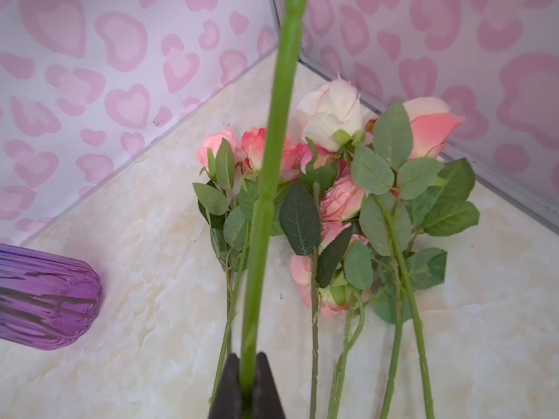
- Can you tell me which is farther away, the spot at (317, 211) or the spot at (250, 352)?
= spot at (317, 211)
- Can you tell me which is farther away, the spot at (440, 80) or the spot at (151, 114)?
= spot at (151, 114)
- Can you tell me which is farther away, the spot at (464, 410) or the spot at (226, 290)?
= spot at (226, 290)
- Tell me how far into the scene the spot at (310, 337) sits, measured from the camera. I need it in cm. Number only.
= 25.5
